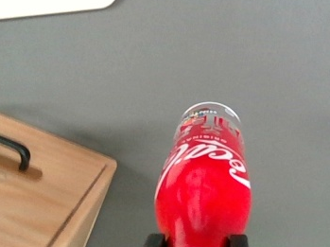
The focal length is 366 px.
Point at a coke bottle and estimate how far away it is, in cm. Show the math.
Position in the image: (201, 186)
Edge pixels: (158, 226), (246, 226)
Span in pixels = 246 - 158 = 88 px
Actual span ≈ 4.2 cm
Depth = focal length · actual span / span in pixels = 366 · 4.2 / 88 = 17.5 cm
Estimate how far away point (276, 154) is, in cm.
60.9
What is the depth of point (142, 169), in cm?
61.2
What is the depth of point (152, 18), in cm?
53.3
